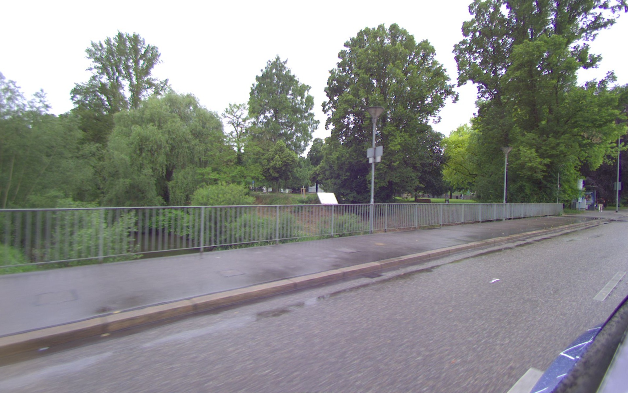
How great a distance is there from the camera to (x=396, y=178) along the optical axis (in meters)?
33.4

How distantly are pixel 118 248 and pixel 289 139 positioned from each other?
174 ft

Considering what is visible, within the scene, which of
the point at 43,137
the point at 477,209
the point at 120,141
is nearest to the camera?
the point at 477,209

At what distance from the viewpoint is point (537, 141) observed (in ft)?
83.8

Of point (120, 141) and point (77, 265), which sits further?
point (120, 141)

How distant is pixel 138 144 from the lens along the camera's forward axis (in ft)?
152

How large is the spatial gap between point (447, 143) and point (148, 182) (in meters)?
42.3

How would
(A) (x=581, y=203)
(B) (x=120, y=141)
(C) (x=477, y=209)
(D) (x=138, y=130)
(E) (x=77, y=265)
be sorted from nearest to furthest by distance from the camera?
(E) (x=77, y=265) → (C) (x=477, y=209) → (A) (x=581, y=203) → (B) (x=120, y=141) → (D) (x=138, y=130)

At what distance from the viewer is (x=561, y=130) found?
2690cm

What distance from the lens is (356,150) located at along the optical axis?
118 ft

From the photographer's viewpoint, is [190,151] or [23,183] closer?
[23,183]

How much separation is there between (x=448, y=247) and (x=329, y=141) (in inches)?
1229

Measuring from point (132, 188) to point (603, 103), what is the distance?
51.5 metres

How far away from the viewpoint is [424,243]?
30.2 ft

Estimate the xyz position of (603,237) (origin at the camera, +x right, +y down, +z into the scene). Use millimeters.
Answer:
(11017, 1625, 12193)

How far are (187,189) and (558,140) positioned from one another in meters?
45.0

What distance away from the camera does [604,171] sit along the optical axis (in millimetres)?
43023

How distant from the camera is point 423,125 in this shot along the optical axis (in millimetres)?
32989

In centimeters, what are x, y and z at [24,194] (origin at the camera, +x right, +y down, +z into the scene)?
(-2630, 10, 2995)

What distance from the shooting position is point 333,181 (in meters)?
39.2

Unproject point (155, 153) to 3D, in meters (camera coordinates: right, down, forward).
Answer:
(-22.52, -5.55, 47.46)

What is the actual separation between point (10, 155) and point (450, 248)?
121 ft

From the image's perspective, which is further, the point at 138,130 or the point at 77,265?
the point at 138,130
